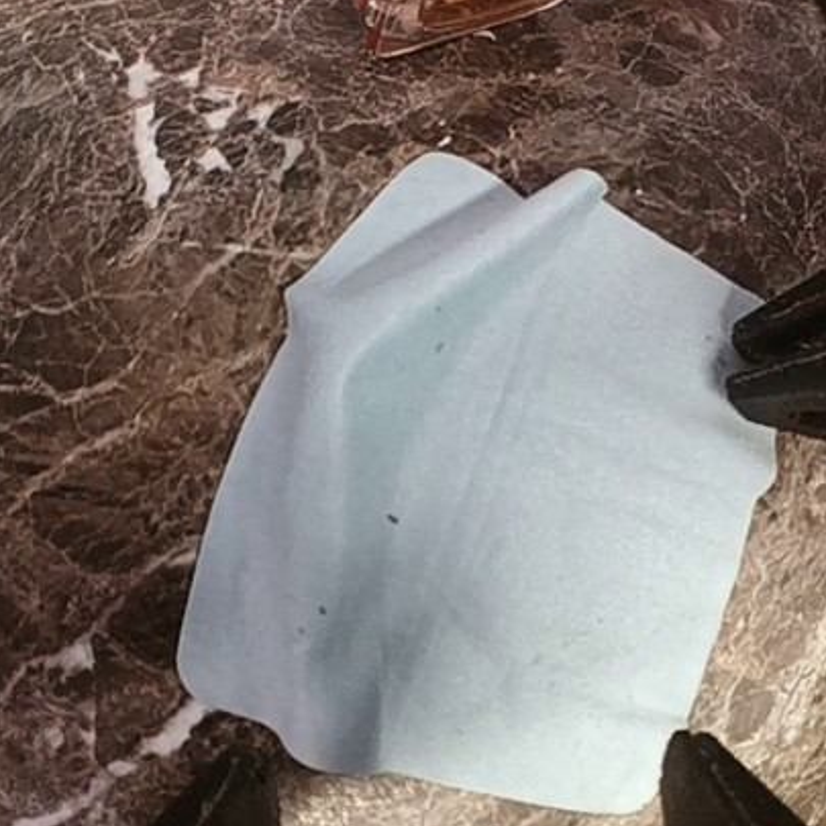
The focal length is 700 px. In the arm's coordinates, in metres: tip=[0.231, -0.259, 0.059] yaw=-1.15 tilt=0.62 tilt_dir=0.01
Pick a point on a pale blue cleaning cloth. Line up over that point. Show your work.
Pale blue cleaning cloth: pixel (494, 484)
Spot straight below the gripper: (409, 695)
Error right in the image ≈ 0.019 m
Error up in the image ≈ 0.044 m
Image right, in the arm's axes = (cos(yaw), sin(yaw)) = (cos(-1.15), sin(-1.15)) = (0.408, -0.913)
Image up, in the arm's axes = (-sin(yaw), cos(yaw)) = (0.913, 0.408)
Move = error right * image right + error up * image up = 0.019 * (0.408, -0.913) + 0.044 * (0.913, 0.408) = (0.048, 0.001) m
Target = tip + move = (0.231, -0.259) + (0.048, 0.001) = (0.279, -0.258) m
Length of the move = sqrt(0.048^2 + 0.001^2) = 0.048 m
Lined up to begin with (within 0.02 m)? 0.048 >= 0.02, so no
